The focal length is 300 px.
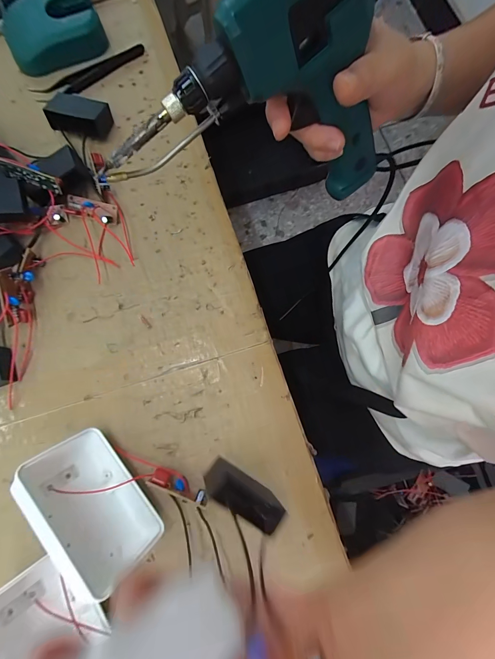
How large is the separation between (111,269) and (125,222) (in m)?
0.047

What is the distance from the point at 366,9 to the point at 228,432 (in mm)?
283

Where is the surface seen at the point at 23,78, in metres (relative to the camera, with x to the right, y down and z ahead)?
(-0.218, -0.244, 0.295)

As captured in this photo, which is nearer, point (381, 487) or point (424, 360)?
point (424, 360)

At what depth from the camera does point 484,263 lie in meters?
0.196

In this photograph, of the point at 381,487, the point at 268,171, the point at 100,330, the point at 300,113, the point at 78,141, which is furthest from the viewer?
the point at 268,171

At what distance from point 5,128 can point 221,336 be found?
0.310 m

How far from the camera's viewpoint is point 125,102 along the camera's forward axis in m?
0.298

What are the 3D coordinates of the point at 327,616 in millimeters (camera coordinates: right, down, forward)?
(34, 122, 128)

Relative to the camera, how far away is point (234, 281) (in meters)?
0.261

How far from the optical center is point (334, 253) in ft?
1.385

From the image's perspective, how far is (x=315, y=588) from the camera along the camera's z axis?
0.482ft

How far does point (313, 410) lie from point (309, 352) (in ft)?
0.313

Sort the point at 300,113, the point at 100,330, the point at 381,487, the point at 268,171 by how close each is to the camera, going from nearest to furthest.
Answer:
the point at 300,113 < the point at 100,330 < the point at 381,487 < the point at 268,171

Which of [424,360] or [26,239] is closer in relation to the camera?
[424,360]

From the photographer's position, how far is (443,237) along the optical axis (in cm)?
21.8

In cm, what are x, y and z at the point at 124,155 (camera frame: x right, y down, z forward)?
(-7.4, -10.4, 18.2)

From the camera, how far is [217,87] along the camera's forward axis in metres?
0.173

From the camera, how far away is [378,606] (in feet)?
0.447

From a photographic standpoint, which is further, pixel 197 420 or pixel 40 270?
pixel 40 270

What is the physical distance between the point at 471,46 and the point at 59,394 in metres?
0.447

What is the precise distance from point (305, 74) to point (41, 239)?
0.802 ft

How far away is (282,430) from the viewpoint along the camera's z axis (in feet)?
0.780
